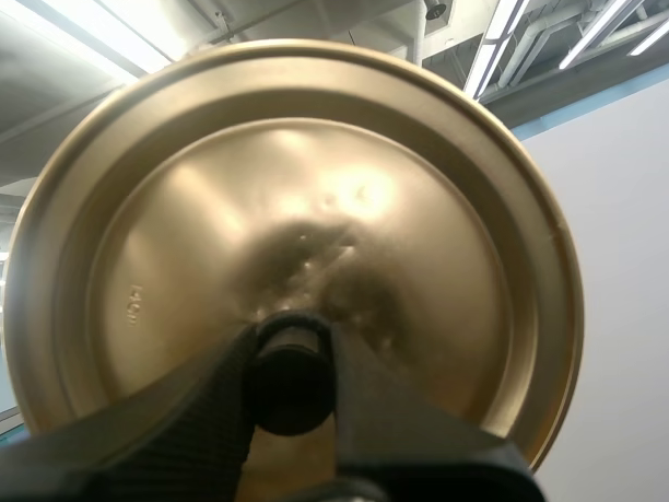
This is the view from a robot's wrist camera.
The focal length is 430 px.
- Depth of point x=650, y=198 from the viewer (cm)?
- 40.8 centimetres
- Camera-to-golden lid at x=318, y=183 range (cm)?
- 14.8 centimetres
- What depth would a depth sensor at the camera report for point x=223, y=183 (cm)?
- 14.9 centimetres
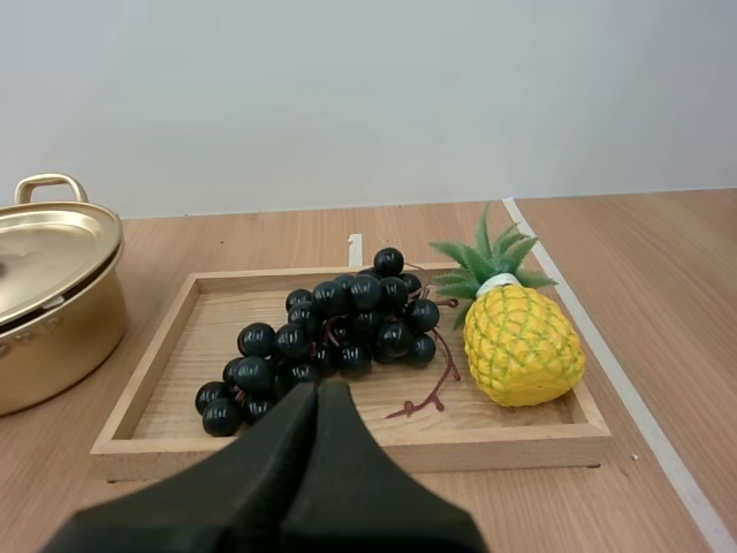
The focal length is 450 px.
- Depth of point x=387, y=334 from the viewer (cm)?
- 25.7 centimetres
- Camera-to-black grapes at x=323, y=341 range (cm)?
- 26.7 centimetres
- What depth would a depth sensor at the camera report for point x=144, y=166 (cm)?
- 45.1 centimetres
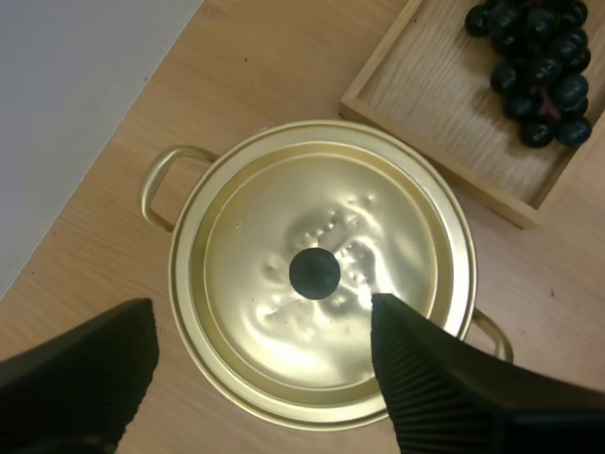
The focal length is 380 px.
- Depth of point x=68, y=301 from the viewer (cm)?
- 29.7 centimetres
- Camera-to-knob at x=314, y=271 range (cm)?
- 18.4 centimetres
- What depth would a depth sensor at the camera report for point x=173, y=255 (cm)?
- 21.7 centimetres
